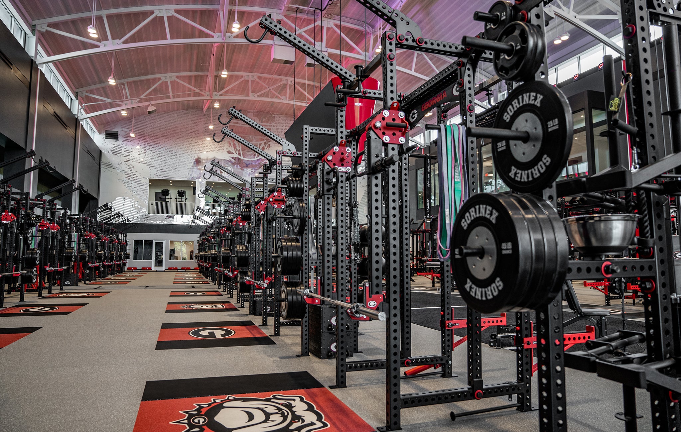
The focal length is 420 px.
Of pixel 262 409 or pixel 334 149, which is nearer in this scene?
pixel 262 409

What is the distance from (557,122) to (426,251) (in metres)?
12.7

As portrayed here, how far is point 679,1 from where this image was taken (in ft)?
6.65

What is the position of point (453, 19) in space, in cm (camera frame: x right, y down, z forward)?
(309, -540, 1162)

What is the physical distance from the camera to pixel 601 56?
12414mm

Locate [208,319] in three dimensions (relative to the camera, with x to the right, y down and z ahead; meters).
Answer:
(-2.03, 1.60, 6.54)

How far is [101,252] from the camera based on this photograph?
1628 centimetres

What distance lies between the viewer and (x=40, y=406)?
2654mm

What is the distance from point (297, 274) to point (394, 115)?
2.72 meters

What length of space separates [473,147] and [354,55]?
10511 mm

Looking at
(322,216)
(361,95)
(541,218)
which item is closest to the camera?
(541,218)

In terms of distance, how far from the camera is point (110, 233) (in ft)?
56.6

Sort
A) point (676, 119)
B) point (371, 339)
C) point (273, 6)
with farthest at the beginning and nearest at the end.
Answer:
point (273, 6)
point (371, 339)
point (676, 119)

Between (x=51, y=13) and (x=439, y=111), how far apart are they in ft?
41.3

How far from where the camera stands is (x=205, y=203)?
2400 cm

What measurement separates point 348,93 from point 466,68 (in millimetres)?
897

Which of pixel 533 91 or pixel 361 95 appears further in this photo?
pixel 361 95

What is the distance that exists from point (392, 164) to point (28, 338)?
4.80 m

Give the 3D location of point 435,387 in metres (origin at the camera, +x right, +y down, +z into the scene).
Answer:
(0.72, 1.30, 3.21)

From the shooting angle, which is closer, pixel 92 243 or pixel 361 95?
pixel 361 95

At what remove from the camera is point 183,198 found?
2419 cm

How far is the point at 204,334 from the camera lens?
17.4 ft

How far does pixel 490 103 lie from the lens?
14.0 feet
